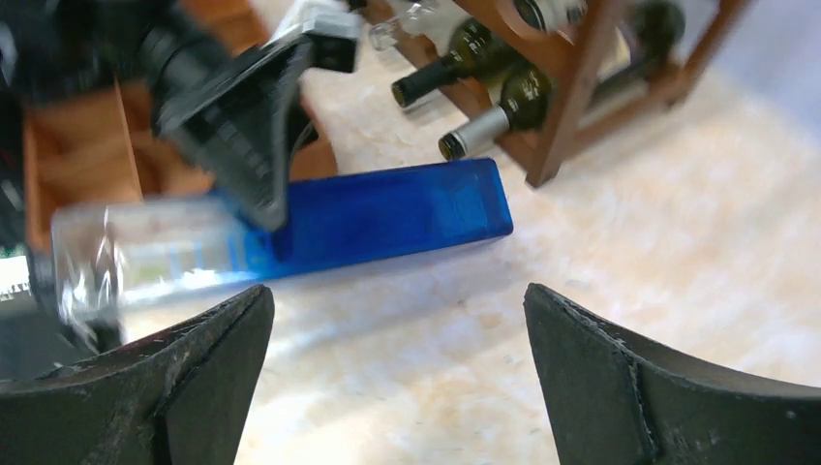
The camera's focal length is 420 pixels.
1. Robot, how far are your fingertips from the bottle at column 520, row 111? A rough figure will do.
31 cm
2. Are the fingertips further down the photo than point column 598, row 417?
no
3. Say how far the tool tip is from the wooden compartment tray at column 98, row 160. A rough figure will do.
40 cm
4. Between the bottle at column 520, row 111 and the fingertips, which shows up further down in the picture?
the fingertips
